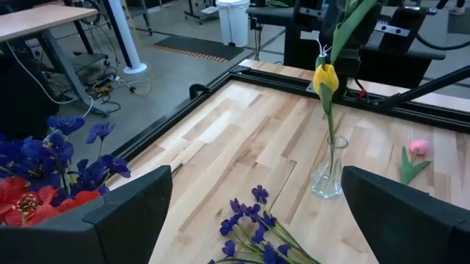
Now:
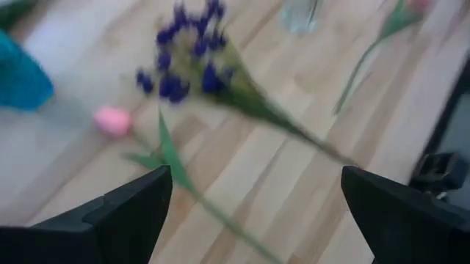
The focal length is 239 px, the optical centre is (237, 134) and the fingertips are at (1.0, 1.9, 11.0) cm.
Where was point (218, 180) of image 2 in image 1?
out of view
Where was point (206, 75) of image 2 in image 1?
[266, 253]
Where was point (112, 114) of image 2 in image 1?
out of view
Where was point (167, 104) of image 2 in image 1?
out of view
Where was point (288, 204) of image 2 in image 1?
out of view
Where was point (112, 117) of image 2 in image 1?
out of view
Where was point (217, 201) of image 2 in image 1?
out of view
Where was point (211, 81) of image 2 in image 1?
[271, 257]
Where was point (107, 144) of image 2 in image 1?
out of view
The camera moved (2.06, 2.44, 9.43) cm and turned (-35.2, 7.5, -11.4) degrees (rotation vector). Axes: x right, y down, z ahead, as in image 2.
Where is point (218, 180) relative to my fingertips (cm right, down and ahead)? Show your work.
Same point in image 1: out of view, so can't triangulate
Depth by eye ≈ 31.1 cm
Right of the camera = (x − centre x) × depth / focal length = (218 − 237) × 31.1 / 239 = -2.5 cm
Down from the camera = (y − centre y) × depth / focal length = (180 − 134) × 31.1 / 239 = 6.0 cm
From the fingertips = (right, down, depth) − fingertips = (-2.5, 6.0, 31.1) − (1.0, 1.9, 11.0) = (-3.5, 4.1, 20.1) cm
Between the fingers? no
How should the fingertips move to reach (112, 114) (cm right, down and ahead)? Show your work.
Same point in image 1: out of view, so can't triangulate
Depth by eye ≈ 28.7 cm
Right of the camera = (x − centre x) × depth / focal length = (112 − 237) × 28.7 / 239 = -15.0 cm
Down from the camera = (y − centre y) × depth / focal length = (114 − 134) × 28.7 / 239 = -2.4 cm
From the fingertips = (right, down, depth) − fingertips = (-15.0, -2.4, 28.7) − (1.0, 1.9, 11.0) = (-16.0, -4.3, 17.7) cm
Between the fingers? no
